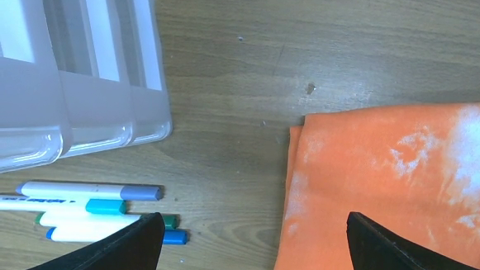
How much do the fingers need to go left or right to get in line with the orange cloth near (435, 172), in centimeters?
right by 12.5
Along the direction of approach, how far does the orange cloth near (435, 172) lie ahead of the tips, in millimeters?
66
